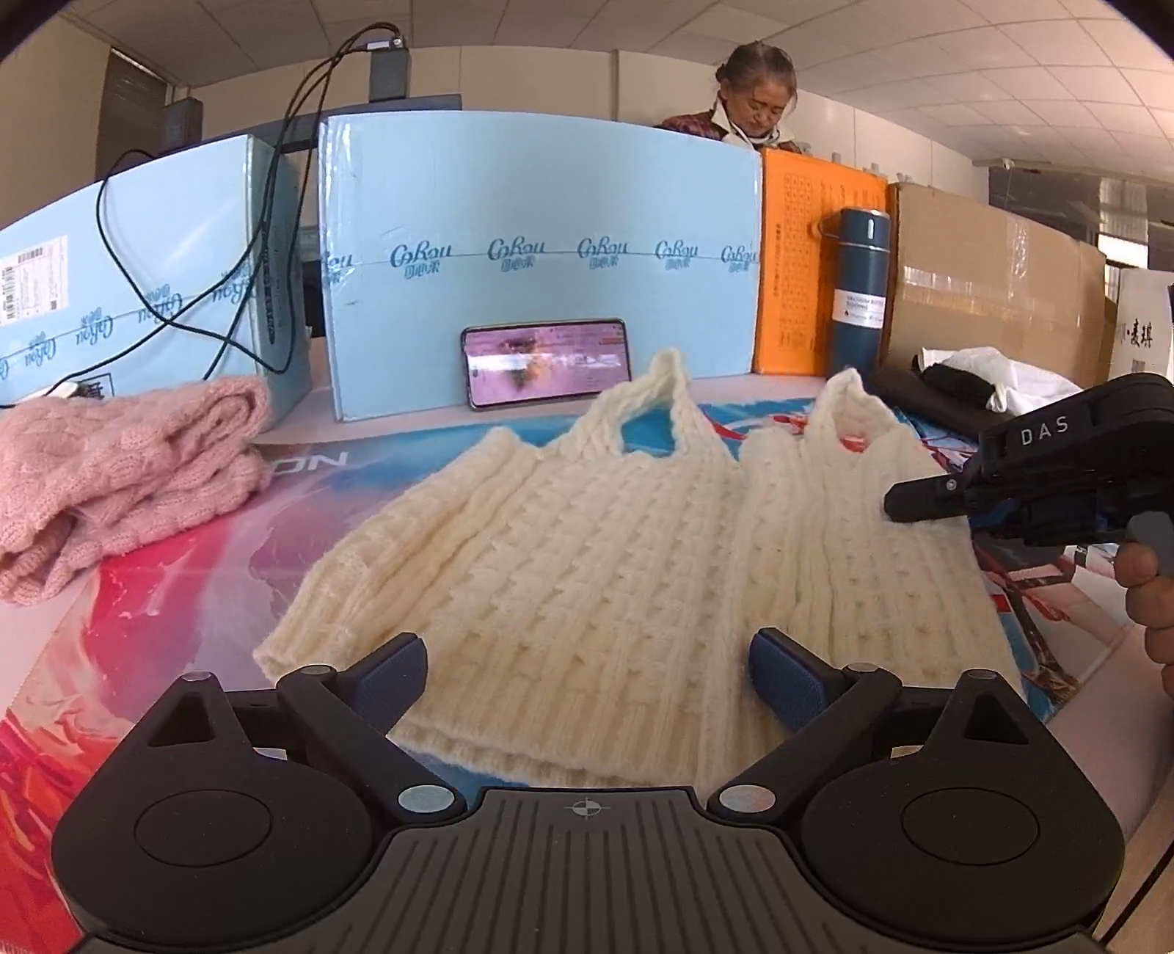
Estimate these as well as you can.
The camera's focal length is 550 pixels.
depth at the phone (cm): 50.2
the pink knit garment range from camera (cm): 21.7
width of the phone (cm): 7.3
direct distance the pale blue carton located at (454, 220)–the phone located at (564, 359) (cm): 16.6
